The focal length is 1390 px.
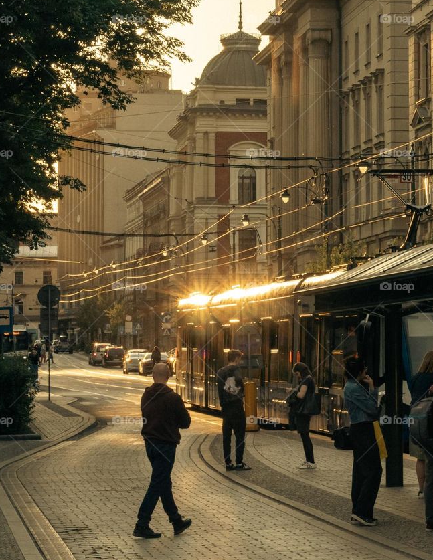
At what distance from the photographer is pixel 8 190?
32671mm

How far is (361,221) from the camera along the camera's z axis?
6115 cm

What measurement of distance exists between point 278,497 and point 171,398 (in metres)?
3.72

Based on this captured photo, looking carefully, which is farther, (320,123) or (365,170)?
(320,123)

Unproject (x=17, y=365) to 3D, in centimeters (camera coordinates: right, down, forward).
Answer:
(-410, 176, 2877)

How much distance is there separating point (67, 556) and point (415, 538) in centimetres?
352

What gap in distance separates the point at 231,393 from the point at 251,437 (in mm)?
8243

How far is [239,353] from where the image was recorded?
21562mm

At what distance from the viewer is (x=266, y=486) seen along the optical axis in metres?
18.9

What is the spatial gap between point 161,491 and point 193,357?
26068 millimetres

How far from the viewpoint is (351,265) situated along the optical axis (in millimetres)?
25078

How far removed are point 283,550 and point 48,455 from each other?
12.1 meters

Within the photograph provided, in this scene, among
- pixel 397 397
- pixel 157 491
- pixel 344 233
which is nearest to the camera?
pixel 157 491

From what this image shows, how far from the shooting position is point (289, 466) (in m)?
21.7

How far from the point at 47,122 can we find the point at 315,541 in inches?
795

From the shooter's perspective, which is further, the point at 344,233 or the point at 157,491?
the point at 344,233

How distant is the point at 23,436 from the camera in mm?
28047

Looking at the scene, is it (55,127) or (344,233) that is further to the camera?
(344,233)

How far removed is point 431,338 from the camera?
2555 cm

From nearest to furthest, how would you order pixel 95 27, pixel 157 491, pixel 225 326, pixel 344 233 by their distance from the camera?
pixel 157 491 < pixel 95 27 < pixel 225 326 < pixel 344 233

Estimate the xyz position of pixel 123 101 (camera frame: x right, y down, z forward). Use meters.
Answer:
(-2.20, -4.22, 32.76)

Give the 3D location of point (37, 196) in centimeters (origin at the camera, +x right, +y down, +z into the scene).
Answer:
(-457, -214, 3563)

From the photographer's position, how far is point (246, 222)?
59.7m
